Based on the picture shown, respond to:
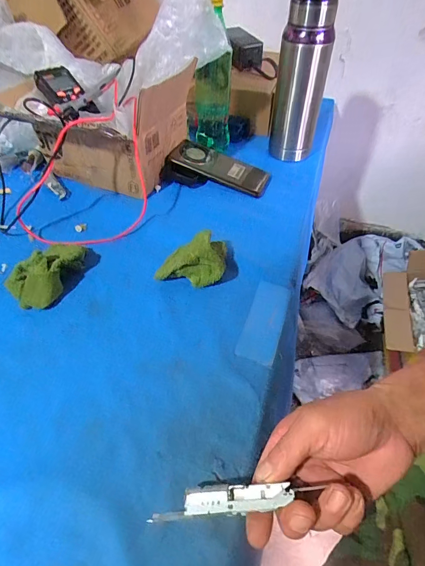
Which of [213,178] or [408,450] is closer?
[408,450]

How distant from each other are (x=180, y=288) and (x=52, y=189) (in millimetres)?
300

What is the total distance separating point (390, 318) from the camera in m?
0.929

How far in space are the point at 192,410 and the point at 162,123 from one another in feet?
1.367

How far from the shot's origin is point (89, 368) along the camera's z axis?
0.372m

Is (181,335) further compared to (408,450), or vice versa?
(181,335)

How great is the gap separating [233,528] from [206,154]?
0.524m

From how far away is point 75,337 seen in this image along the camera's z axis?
15.47 inches

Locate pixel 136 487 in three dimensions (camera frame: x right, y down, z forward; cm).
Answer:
(-6.3, 17.1, 29.6)

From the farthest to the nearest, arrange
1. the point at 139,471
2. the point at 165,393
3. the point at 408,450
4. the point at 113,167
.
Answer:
the point at 113,167 > the point at 165,393 > the point at 139,471 > the point at 408,450

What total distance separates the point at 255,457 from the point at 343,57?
825 mm

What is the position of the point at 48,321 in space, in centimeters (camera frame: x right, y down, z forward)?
(-18.4, 4.3, 40.0)

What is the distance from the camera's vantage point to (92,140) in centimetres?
53.3

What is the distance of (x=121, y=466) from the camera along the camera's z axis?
0.308 metres

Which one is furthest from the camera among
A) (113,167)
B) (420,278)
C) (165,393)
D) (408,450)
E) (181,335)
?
(420,278)

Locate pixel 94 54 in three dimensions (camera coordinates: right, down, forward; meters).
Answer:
(-0.226, -0.436, 0.679)

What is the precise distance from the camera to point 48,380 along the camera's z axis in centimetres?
35.9

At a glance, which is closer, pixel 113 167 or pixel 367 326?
pixel 113 167

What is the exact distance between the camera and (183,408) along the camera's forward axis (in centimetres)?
34.3

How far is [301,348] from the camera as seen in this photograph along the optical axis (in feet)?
3.553

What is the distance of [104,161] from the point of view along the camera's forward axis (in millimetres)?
543

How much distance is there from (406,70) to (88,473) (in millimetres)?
944

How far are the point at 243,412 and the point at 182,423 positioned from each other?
59mm
